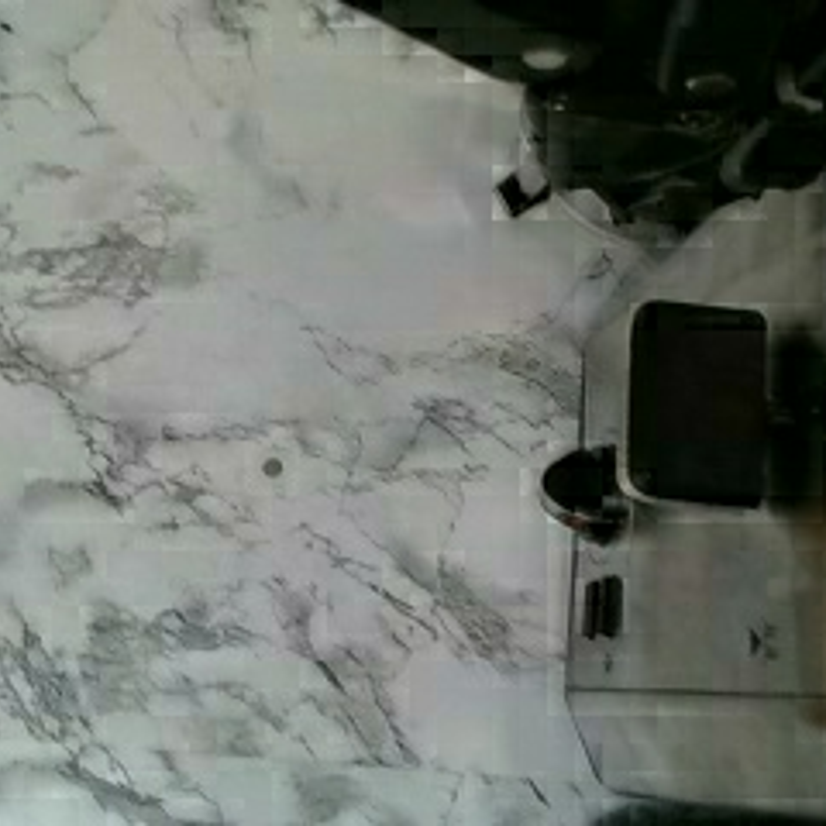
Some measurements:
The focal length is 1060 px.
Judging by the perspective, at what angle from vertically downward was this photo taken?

Around 15 degrees.

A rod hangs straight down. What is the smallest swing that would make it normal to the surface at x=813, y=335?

Around 71 degrees.

